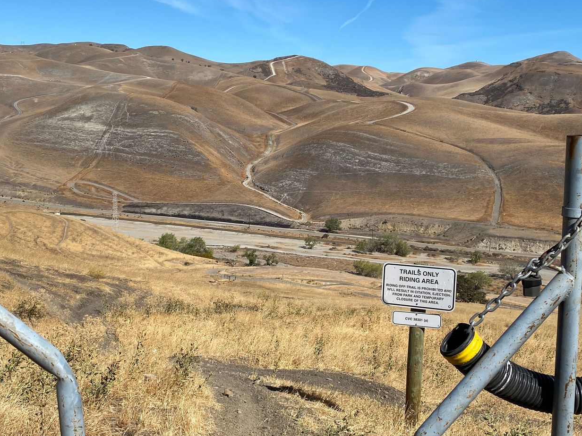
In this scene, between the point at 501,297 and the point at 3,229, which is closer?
the point at 501,297

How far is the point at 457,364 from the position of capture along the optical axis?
3006 millimetres

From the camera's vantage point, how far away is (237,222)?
6802 cm

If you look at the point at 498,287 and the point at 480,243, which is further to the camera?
the point at 480,243

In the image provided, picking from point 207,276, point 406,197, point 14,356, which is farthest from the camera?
point 406,197

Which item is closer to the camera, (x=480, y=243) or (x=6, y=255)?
(x=6, y=255)

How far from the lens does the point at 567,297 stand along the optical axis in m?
2.88

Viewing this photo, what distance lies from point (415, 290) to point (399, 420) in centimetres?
133

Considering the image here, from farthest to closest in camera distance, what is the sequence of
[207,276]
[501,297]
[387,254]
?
[387,254]
[207,276]
[501,297]

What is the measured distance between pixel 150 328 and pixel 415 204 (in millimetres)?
63953

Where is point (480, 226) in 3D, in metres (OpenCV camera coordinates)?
(19.30, 0.87, 64.62)

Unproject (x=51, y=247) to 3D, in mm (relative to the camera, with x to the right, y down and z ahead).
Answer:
(-11745, 1459, 31172)

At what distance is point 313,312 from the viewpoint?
1792 centimetres

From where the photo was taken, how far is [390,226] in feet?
220

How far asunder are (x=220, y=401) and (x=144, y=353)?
189cm

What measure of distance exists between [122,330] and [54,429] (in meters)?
6.42

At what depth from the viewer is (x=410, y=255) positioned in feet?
172

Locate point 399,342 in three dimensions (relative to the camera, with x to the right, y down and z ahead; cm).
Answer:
(223, 257, 1303)

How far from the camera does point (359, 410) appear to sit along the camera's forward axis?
6695 millimetres

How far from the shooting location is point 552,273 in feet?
162

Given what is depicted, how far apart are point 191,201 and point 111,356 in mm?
67648

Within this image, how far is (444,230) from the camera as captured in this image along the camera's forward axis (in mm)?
64689

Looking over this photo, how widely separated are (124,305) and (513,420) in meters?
10.3
